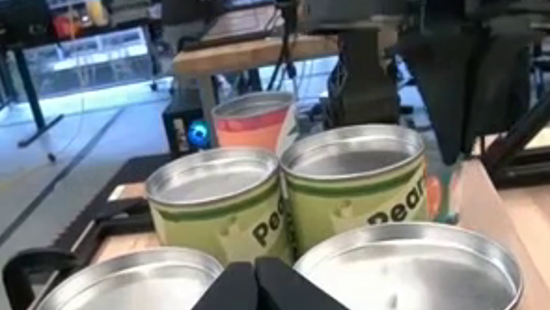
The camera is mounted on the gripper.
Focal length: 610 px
- How far apart are the spot at x=282, y=172 and the spot at x=23, y=116 in real space, point to point? [m]
- 5.09 metres
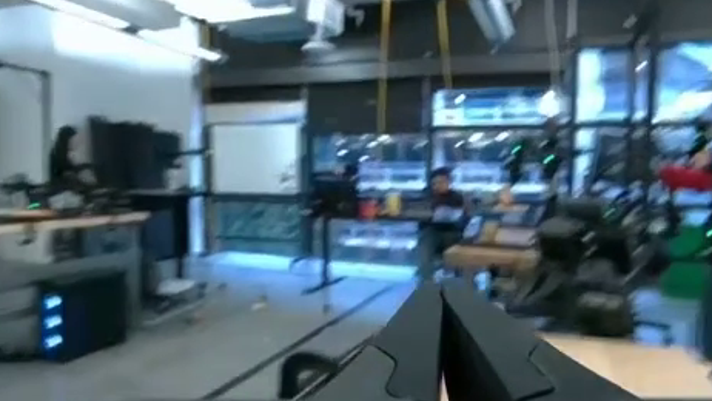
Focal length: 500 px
- How far apart are the spot at x=67, y=338 and the spot at x=184, y=164 in real space, point to point? [m]
- 1.81 metres
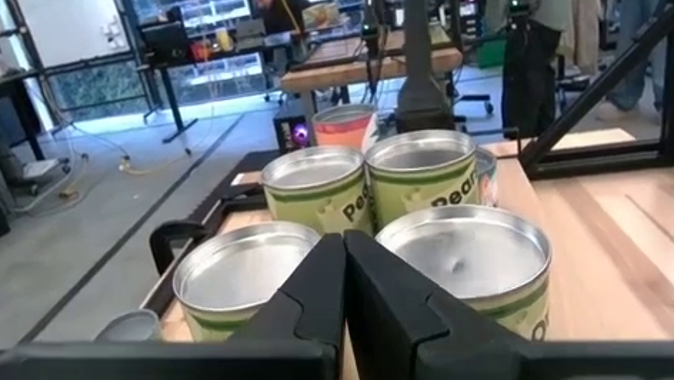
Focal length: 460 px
- How far apart are the spot at x=289, y=325 and the spot at x=80, y=280 in real space, point to point? [m]
- 2.69 metres
